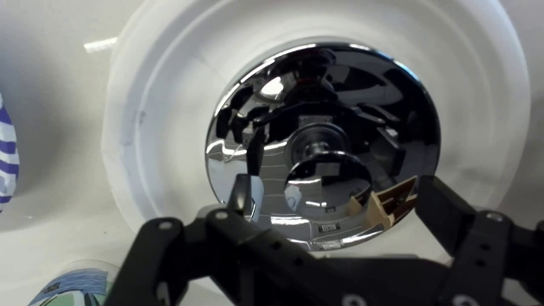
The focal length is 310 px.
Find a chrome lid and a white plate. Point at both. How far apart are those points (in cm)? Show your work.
Chrome lid: pixel (324, 126), depth ~ 17.1 cm
White plate: pixel (193, 41), depth ~ 14.6 cm
Gap in the image plane ~ 7.5 cm
Depth gap = 17.1 - 14.6 = 2.5 cm
Straight-line distance = sqrt(gap in the image plane**2 + depth gap**2) = sqrt(7.5**2 + 2.5**2) = 7.9 cm
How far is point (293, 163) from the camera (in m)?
0.181
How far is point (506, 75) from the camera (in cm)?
15.1
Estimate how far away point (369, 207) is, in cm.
19.1
